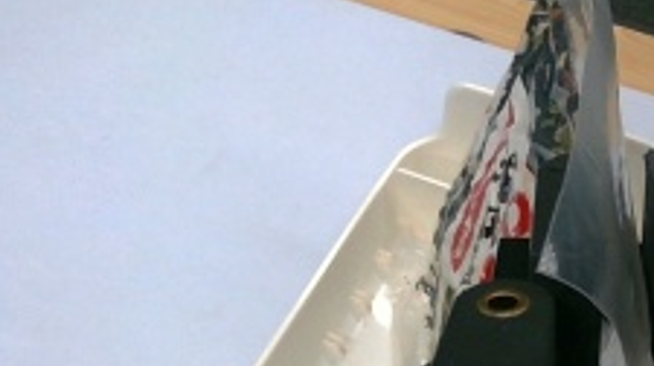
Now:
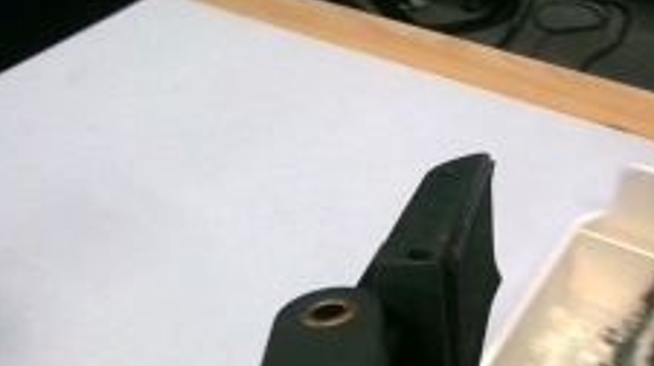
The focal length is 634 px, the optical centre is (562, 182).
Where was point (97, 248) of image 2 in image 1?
out of view
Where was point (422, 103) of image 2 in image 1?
[230, 4]
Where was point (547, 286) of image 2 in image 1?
[365, 224]
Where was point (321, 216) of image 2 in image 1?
[94, 147]
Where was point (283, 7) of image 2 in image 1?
out of view
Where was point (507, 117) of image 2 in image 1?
[334, 22]
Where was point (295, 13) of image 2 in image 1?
out of view
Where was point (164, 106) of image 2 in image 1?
out of view
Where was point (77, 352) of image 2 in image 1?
out of view
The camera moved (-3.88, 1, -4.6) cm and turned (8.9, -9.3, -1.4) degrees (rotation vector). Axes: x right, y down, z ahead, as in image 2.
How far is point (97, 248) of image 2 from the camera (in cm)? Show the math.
Match in image 1: out of view, so can't triangulate
Depth by eye ≈ 43.6 cm
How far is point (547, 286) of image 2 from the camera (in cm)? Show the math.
Match in image 1: (365, 224)
Lens distortion: small
With the camera's turn undone = (365, 224) rotated by (-8.9, 9.3, 1.4) degrees = (468, 318)
Parallax in x = 468 − 547 = -79 px
Pixels from centre = 468 − 562 = -94 px
Depth = (focal length × move right − pixels from centre × move ahead) ÷ parallax = (634 × (-3.88) − (-94) × (-4.6)) ÷ (-79) = (-2459.92 − 432.4) ÷ (-79) = -2892.32 ÷ (-79) = 36.6 cm
